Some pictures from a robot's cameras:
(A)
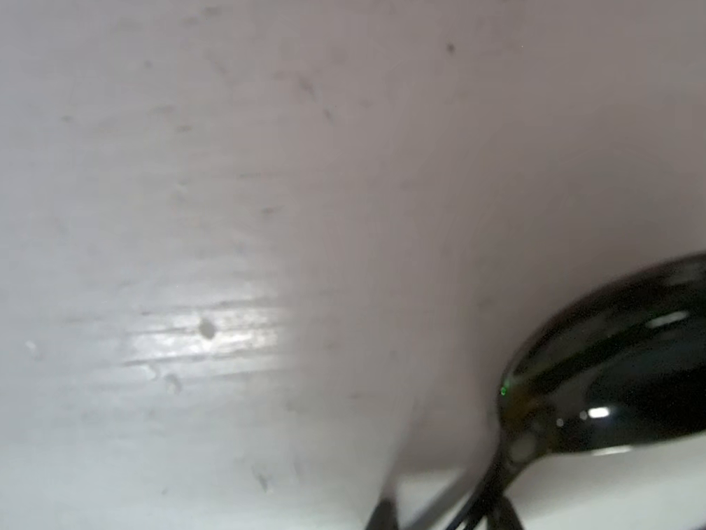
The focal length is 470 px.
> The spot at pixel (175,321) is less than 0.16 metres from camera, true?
Yes
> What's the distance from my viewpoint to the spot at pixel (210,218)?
The depth is 0.06 metres.
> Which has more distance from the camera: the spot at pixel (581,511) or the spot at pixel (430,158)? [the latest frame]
The spot at pixel (581,511) lies farther out.
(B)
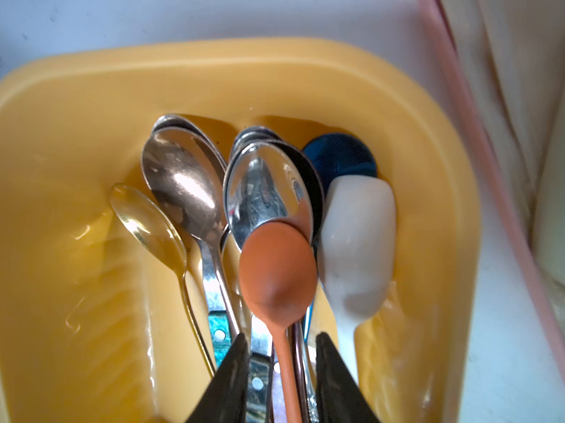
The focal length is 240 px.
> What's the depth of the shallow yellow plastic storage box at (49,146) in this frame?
I'd say 0.08 metres.
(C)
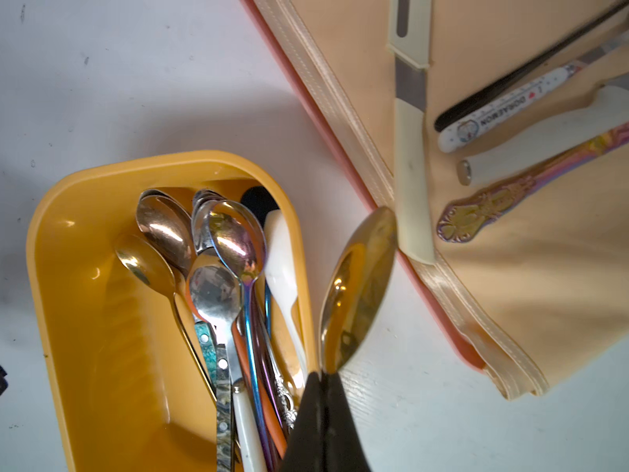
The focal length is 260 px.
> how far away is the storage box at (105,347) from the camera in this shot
0.19 metres or so.
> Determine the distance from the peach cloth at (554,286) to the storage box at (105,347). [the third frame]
The distance is about 0.31 metres.
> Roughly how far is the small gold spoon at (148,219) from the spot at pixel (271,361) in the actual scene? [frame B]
Roughly 0.08 metres.
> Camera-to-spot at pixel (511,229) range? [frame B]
Around 0.12 metres.
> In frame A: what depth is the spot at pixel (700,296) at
I'd say 0.06 metres.
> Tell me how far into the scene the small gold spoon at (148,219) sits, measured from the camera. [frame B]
The depth is 0.11 metres.
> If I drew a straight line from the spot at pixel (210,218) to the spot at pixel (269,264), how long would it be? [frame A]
I'd say 0.01 metres.
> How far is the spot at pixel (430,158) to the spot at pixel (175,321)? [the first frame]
About 0.04 metres, straight-line.
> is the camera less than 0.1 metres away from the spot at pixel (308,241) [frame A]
Yes
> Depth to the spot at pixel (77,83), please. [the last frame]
0.21 metres or so.
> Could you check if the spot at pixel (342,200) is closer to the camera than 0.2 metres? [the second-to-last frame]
Yes
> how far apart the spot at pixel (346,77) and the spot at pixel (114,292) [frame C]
I get 0.23 metres.
